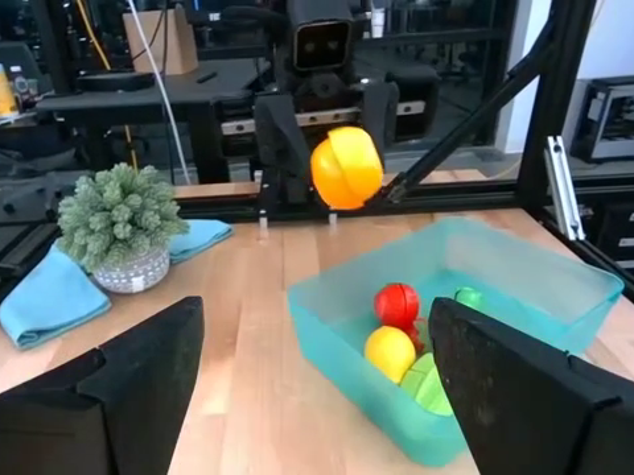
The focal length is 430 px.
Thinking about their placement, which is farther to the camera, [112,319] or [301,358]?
[112,319]

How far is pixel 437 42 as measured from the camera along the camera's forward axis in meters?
3.480

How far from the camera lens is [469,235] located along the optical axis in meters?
0.511

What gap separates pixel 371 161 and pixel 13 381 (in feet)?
1.260

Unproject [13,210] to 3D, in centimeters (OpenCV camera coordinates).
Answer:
(-203.1, -18.2, 268.1)

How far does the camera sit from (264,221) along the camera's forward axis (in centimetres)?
64.7

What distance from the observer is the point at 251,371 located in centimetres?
39.4

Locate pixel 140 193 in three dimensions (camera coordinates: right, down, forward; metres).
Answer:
(-0.203, -0.051, 0.475)

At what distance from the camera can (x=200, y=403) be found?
0.361 meters

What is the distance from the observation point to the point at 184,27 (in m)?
1.110

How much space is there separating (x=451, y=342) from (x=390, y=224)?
559 mm

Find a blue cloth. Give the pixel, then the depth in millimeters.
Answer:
(52,297), 470 millimeters

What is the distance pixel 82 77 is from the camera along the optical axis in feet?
3.178

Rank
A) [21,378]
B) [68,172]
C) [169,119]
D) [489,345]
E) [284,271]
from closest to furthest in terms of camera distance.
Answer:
1. [489,345]
2. [21,378]
3. [284,271]
4. [169,119]
5. [68,172]

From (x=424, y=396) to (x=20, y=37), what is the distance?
3.914m

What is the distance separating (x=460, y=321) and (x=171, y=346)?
0.061m

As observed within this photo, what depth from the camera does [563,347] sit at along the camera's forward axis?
366 millimetres

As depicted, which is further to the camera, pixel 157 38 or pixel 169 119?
pixel 157 38
